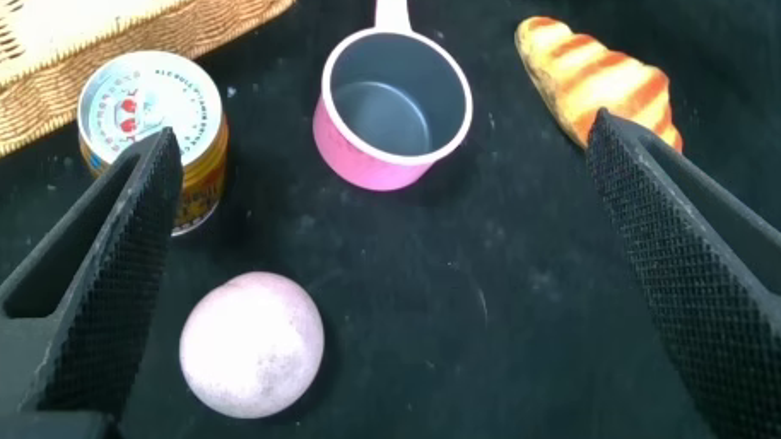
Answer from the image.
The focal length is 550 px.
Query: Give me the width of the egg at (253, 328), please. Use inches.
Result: 2.7 inches
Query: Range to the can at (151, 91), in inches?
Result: 9.6 inches
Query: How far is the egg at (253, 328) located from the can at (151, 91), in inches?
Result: 4.6 inches
